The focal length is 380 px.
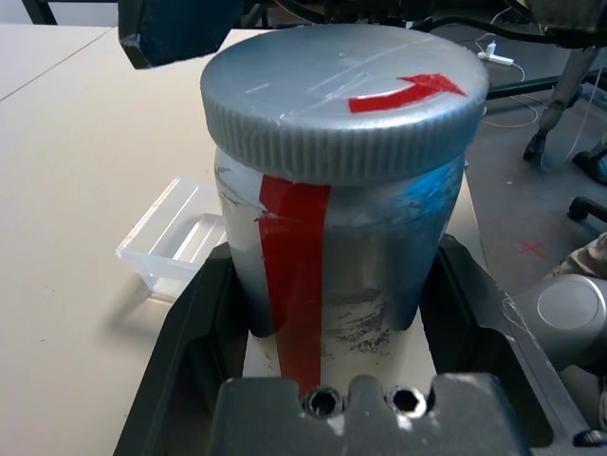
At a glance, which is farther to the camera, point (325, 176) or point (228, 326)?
point (228, 326)

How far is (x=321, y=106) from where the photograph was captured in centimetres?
6.5

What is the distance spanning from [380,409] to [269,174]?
0.149 feet

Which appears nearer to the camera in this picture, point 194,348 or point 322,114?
point 322,114

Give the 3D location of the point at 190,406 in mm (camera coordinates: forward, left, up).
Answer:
(84, 26, -40)

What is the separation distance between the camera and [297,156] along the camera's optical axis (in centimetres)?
6.5

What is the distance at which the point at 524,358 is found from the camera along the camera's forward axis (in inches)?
3.07

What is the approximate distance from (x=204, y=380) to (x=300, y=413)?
0.038m

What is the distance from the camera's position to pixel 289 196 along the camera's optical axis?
7.1 cm

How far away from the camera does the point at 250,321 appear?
112 millimetres

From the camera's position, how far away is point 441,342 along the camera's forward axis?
0.101m

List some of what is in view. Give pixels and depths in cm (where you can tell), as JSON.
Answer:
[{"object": "box", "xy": [176, 237]}, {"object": "silver-grey bottle", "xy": [322, 285], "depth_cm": 8.3}]

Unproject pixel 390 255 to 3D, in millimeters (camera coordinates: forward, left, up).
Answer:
(79, -18, -5)

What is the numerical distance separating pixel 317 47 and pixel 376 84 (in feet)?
0.076

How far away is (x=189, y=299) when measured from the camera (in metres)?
0.097

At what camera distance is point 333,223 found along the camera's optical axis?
72 millimetres

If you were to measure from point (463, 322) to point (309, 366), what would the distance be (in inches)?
1.71
